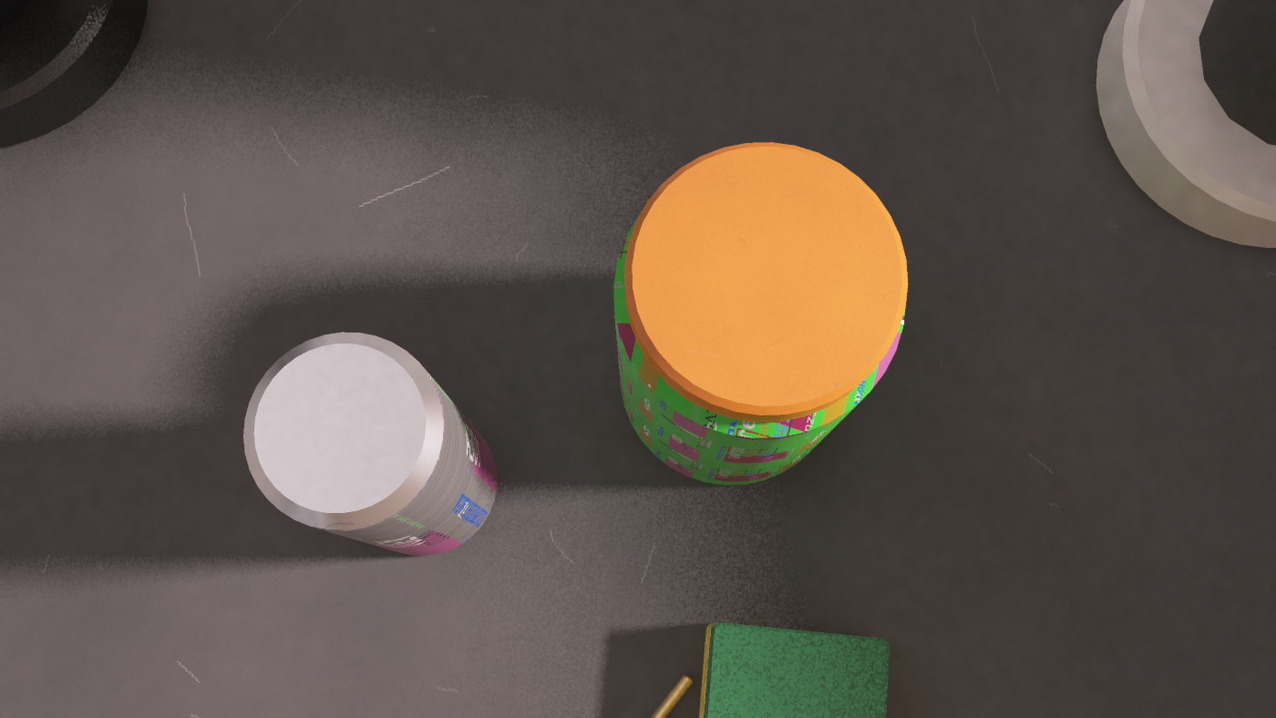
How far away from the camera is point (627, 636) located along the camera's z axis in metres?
0.444

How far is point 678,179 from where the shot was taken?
329 millimetres

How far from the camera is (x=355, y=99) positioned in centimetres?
48.7

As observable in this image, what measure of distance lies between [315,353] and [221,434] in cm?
15.1

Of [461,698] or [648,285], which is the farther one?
[461,698]

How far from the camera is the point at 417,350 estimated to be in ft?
1.528

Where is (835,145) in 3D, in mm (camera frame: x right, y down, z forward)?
(77, -83, 482)

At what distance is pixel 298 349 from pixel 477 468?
84 mm

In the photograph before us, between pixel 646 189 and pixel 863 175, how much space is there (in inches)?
3.32

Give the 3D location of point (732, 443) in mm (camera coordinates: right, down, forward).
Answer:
(27, 24, 349)

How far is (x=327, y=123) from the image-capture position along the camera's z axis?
0.485 meters

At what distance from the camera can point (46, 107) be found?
1.524ft

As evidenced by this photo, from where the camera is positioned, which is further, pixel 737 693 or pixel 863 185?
pixel 737 693

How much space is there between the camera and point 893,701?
439 mm

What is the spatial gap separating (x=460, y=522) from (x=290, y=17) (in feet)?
0.734

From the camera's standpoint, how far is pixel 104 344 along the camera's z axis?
46.6 cm

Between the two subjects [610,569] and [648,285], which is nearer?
[648,285]
